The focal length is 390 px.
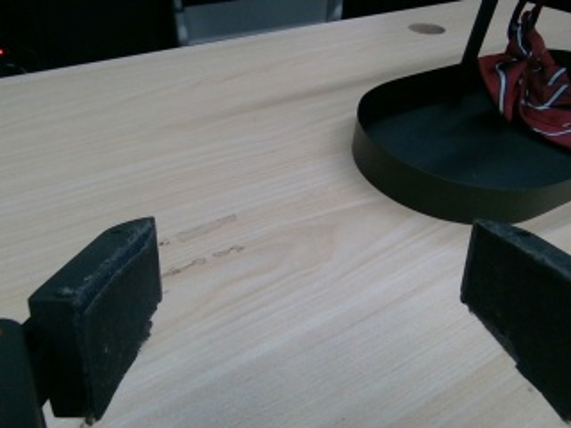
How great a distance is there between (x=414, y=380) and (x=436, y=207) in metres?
0.117

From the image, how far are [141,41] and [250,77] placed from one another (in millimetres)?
1089

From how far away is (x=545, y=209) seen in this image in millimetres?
254

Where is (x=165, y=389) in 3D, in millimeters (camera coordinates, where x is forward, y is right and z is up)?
(172, -54, -79)

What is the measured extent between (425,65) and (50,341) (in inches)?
18.41

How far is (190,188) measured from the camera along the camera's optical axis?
275 mm

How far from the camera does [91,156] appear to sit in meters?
0.303

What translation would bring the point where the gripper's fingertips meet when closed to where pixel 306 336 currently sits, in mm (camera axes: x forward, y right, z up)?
(79, 3, -53)

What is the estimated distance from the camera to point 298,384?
0.175 metres

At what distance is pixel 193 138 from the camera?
32.3 centimetres

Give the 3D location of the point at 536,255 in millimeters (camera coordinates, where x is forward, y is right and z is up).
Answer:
(76, 49, -8)

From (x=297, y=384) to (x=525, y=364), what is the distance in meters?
0.115

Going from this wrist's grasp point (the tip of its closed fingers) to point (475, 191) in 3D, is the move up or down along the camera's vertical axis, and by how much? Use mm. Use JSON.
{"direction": "up", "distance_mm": 21}

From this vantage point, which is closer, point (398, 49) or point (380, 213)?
point (380, 213)

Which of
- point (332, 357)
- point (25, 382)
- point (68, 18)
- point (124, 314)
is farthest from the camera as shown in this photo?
point (68, 18)

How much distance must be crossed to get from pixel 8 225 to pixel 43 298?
23.0 cm

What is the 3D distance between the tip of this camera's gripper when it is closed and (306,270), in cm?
11.2

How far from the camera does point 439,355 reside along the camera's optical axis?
0.186m

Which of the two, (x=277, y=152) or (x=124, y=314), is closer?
(x=124, y=314)

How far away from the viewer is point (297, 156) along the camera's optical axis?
30.5 centimetres

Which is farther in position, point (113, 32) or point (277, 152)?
point (113, 32)

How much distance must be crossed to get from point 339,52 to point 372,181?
0.253m

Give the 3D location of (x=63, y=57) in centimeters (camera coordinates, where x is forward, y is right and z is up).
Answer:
(121.6, -71.0, 49.9)

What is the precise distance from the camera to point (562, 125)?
0.322 metres

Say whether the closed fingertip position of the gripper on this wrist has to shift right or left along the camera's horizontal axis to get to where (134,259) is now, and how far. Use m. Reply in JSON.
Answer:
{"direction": "left", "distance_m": 0.039}

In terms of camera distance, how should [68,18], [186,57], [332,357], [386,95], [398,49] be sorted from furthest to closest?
[68,18]
[398,49]
[186,57]
[386,95]
[332,357]

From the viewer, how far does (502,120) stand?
0.343m
